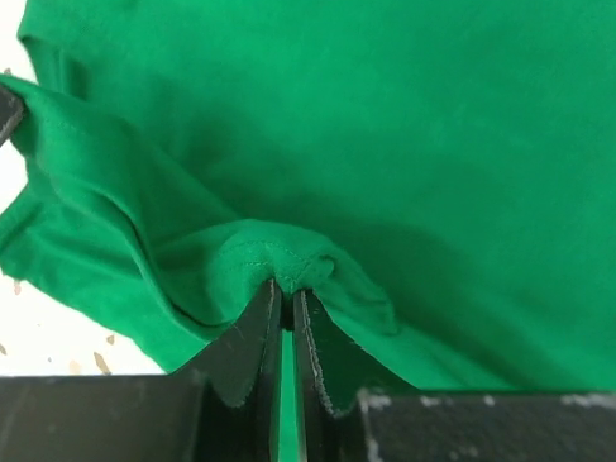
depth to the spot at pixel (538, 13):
6 in
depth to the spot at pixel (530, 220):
6 in
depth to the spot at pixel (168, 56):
9 in
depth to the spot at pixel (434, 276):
7 in
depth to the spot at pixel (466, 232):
7 in
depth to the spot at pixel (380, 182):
7 in
